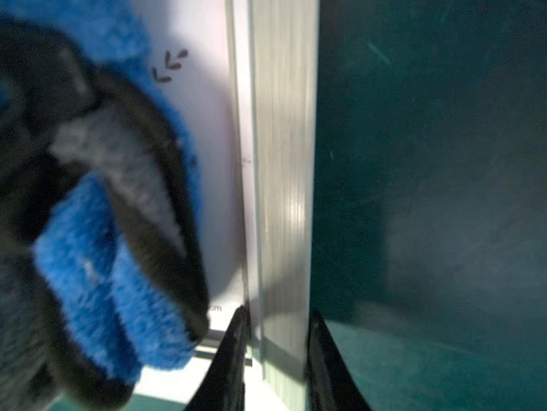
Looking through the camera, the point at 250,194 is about 8 centimetres away.
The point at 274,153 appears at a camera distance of 7 centimetres.
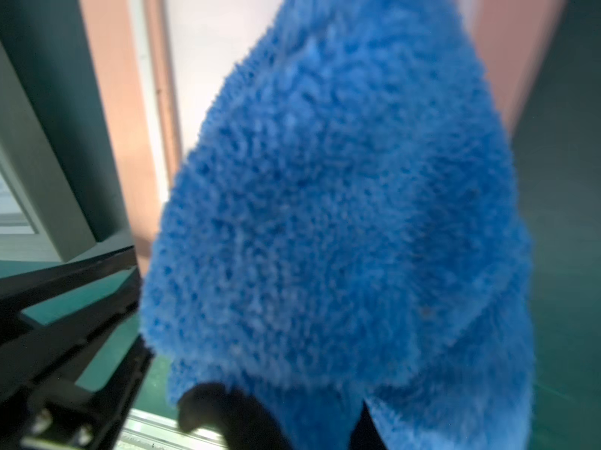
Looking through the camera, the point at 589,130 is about 9 centimetres away.
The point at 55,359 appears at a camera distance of 9 centimetres.
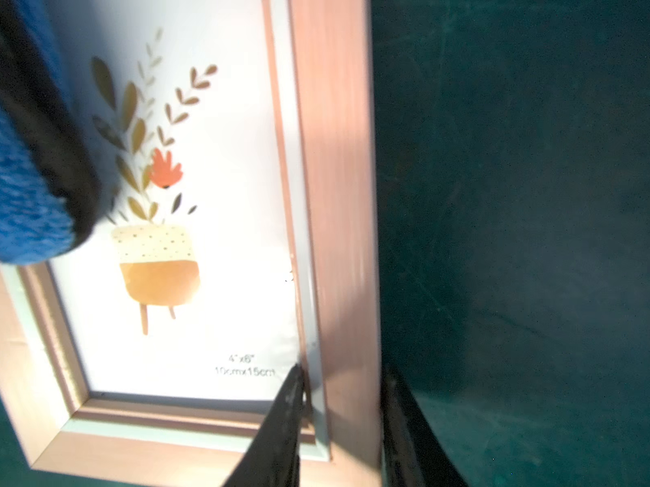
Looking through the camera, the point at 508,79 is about 7 centimetres away.
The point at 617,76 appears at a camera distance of 7 centimetres.
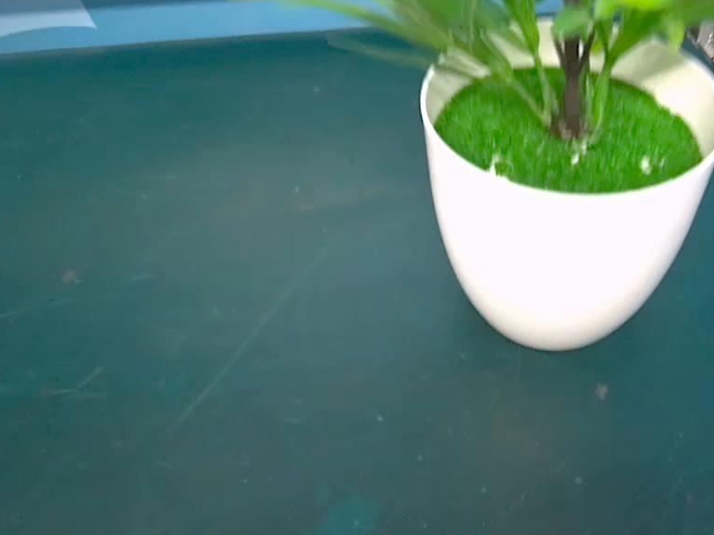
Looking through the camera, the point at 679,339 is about 24 centimetres away.
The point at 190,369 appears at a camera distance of 26 centimetres.
